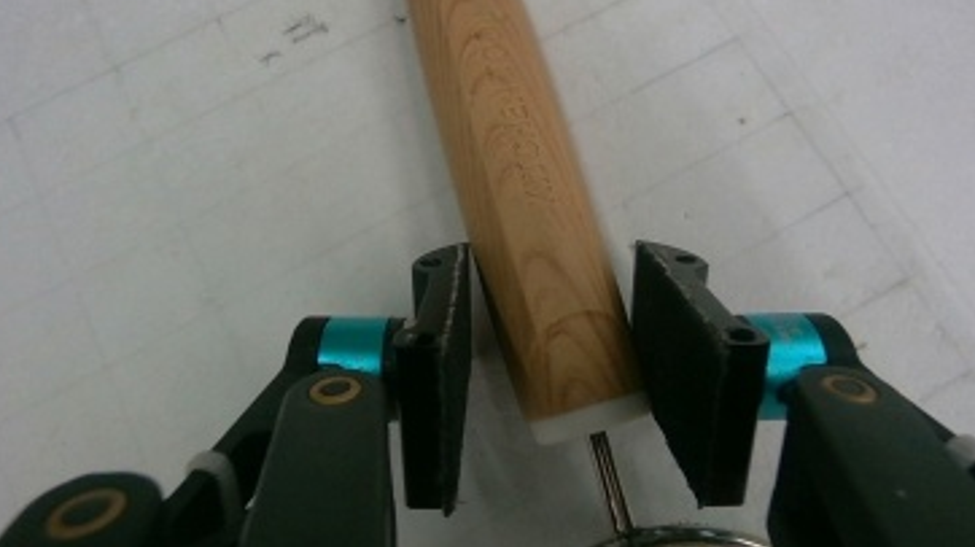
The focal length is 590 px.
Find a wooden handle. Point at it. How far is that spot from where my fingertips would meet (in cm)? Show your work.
Where the fingertips would meet: at (538, 303), depth ≈ 11.2 cm
Wooden handle: at (518, 181), depth ≈ 9.8 cm
Ahead = object depth - fingertip depth = 9.8 - 11.2 = -1.4 cm
Right of the fingertips ≈ -0.4 cm
Down from the fingertips ≈ -2.1 cm
Distance = √(ahead² + right² + down²) = √((-1.4)² + (-0.4)² + (-2.1)²) = 2.6 cm
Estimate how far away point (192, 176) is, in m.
0.12
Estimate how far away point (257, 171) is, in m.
0.12
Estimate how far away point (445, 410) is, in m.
0.07
